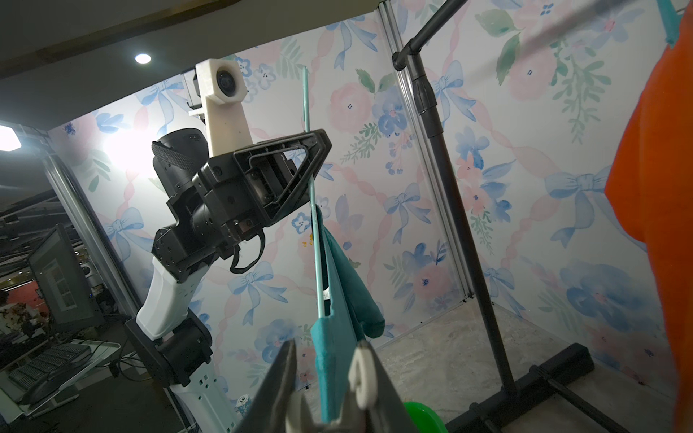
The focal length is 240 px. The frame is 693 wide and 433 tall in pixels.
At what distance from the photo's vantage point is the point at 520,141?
20.98 inches

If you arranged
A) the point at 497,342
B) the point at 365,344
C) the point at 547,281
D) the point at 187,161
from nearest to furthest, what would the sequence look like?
the point at 365,344 < the point at 187,161 < the point at 497,342 < the point at 547,281

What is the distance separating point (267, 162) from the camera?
8.25 inches

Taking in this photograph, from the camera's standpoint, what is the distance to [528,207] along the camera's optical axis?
57.0 centimetres

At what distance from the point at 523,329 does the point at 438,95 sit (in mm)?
650

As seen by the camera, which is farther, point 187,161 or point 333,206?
point 333,206

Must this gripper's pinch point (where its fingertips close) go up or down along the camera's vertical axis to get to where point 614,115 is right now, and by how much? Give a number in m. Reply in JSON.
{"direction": "up", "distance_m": 0.200}

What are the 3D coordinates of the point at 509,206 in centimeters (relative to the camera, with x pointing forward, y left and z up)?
(61.9, -45.5, 2.4)

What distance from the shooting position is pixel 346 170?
0.779 metres

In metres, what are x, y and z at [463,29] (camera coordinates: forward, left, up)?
(0.555, -0.305, 0.401)

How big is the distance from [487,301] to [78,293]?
0.886 meters

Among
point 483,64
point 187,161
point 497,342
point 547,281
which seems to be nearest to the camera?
point 187,161

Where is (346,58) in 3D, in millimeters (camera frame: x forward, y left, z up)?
(744, -46, 454)

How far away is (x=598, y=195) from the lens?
0.437 metres

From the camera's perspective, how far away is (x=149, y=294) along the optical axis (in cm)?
37.6

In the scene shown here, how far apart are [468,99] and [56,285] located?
1.128 metres

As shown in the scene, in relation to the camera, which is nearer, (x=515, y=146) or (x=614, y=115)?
(x=614, y=115)

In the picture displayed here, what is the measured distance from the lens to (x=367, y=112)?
0.777 m

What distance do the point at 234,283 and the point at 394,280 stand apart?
537mm

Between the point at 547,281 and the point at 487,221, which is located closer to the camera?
the point at 547,281

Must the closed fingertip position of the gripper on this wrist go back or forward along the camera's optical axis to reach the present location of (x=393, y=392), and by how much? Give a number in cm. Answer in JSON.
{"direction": "back", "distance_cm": 2.9}

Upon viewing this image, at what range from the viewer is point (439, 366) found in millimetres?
654

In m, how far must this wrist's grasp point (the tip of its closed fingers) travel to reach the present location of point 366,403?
0.030

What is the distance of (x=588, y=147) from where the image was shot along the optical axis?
42.5 cm

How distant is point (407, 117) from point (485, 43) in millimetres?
299

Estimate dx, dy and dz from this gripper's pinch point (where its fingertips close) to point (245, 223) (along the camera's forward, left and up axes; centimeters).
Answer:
(11.5, 7.5, 4.5)

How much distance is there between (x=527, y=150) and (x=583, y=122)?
10.6cm
